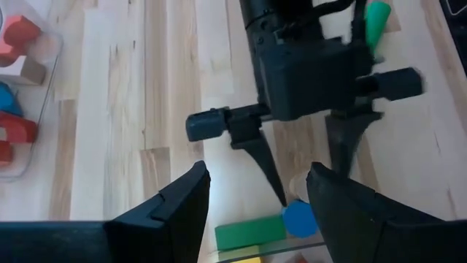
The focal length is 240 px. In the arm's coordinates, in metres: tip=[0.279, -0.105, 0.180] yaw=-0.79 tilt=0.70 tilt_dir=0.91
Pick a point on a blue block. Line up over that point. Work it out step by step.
Blue block: at (10, 107)
Going straight down, the gripper lands at: (261, 201)
Error right in the picture ~ -0.336 m
Error up in the picture ~ 0.125 m
Picture right, in the arm's axes = (cos(yaw), sin(yaw)) = (cos(-0.79), sin(-0.79)) = (0.704, -0.710)
Picture up, in the arm's axes = (-sin(yaw), cos(yaw)) = (0.710, 0.704)
Move = error right * picture right + error up * picture up = -0.336 * (0.704, -0.710) + 0.125 * (0.710, 0.704) = (-0.148, 0.327) m
Target = tip + move = (0.279, -0.105) + (-0.148, 0.327) = (0.131, 0.222) m
Distance to move = sqrt((-0.148)**2 + 0.327**2) = 0.359 m
Lined up already (within 0.02 m)? 0.359 >= 0.02, so no
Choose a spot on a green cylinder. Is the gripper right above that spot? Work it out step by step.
Green cylinder: at (378, 10)
Going straight down, the gripper lands at: (261, 201)
Error right in the picture ~ 0.148 m
Error up in the picture ~ 0.213 m
Picture right, in the arm's axes = (cos(yaw), sin(yaw)) = (cos(-0.79), sin(-0.79)) = (0.704, -0.710)
Picture up, in the arm's axes = (-sin(yaw), cos(yaw)) = (0.710, 0.704)
Move = error right * picture right + error up * picture up = 0.148 * (0.704, -0.710) + 0.213 * (0.710, 0.704) = (0.255, 0.045) m
Target = tip + move = (0.279, -0.105) + (0.255, 0.045) = (0.534, -0.060) m
Distance to move = sqrt(0.255**2 + 0.045**2) = 0.259 m
Lined up (within 0.02 m)? 0.259 >= 0.02, so no
